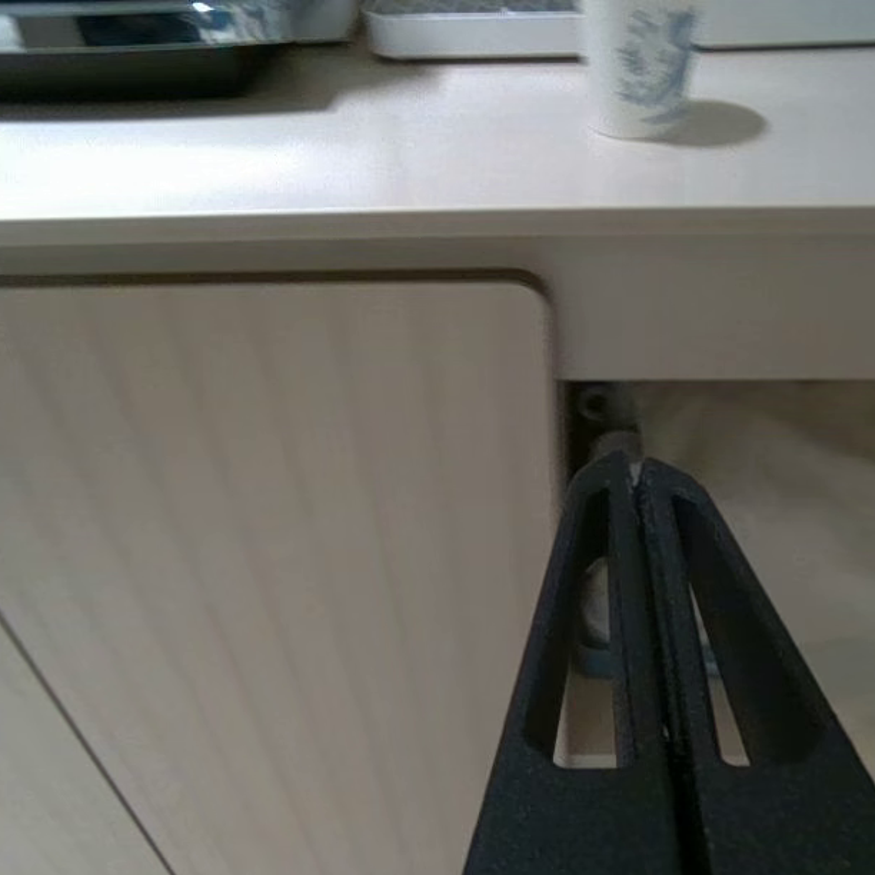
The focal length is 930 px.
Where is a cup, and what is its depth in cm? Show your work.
Position in the image: (639, 116)
Edges: (586, 69), (689, 69)
Size in the image = 689 − 586 = 103 px
True size ≈ 5.5 cm
Depth = focal length × true size ÷ size in the image = 930 × 5.5 ÷ 103 = 49.7 cm
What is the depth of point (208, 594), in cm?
64.9
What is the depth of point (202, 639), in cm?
68.5
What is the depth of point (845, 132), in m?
0.520
